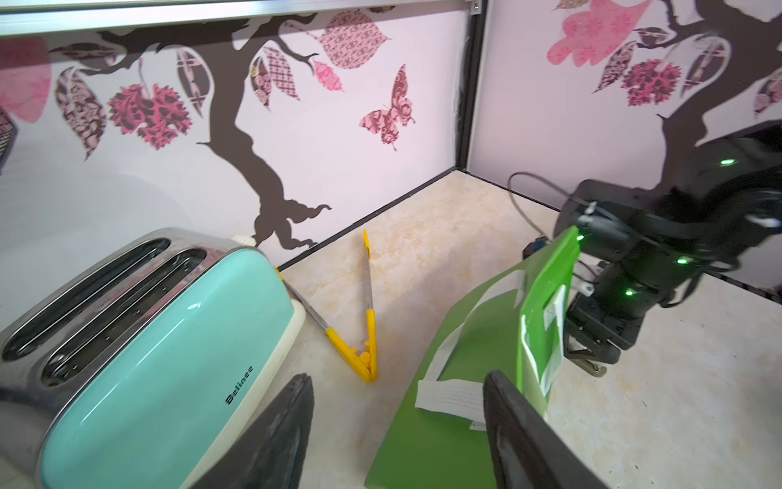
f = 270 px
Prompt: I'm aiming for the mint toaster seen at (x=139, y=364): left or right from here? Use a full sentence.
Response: Relative to my fingers, the mint toaster seen at (x=139, y=364) is on my left.

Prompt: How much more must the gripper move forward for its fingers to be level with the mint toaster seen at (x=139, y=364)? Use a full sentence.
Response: The axial distance from the jaws to the mint toaster seen at (x=139, y=364) is 10 cm.

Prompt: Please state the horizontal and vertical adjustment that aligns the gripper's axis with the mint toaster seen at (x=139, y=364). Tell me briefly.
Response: Move 22 cm left and 11 cm down.

